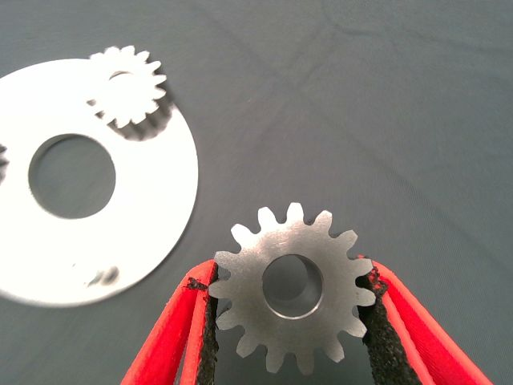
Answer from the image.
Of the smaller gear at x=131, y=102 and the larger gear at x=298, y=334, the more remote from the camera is the smaller gear.
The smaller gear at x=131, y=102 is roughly 1.4 in across.
